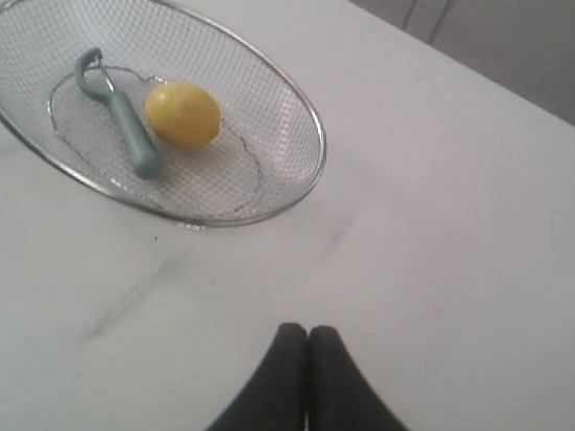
Question: Moving the peeler away from the photo's centre by pulling: which side is the puller on, left or right?
Answer: Left

Question: Ignoring the half of the frame that the lemon is missing from, which half remains to look at, right or left?
Answer: Left

Question: A vertical line starts at the photo's centre and slides sideways. To reach a side edge without ever crossing the lemon, which way should it slide, left or right?
Answer: Right

